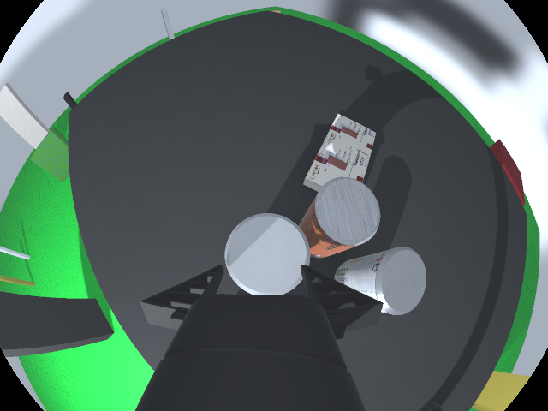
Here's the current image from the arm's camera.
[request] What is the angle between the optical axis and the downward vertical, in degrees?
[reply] 21
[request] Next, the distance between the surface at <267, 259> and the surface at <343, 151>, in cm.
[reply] 23.6
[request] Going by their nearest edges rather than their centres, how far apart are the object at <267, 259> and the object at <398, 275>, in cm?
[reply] 6.0
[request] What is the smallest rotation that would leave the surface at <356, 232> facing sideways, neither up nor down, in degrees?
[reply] 90
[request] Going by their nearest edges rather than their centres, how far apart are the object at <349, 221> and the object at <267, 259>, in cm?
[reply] 1.2
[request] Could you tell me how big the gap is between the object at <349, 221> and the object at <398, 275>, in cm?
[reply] 2.2
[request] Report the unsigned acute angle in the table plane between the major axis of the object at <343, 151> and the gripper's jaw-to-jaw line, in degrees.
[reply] 61
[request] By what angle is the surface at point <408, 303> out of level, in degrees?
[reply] 1
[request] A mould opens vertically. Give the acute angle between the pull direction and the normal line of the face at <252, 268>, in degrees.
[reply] 0
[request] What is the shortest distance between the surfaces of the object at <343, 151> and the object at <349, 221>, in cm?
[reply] 3.2
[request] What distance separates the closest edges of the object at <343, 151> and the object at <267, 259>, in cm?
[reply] 9.5
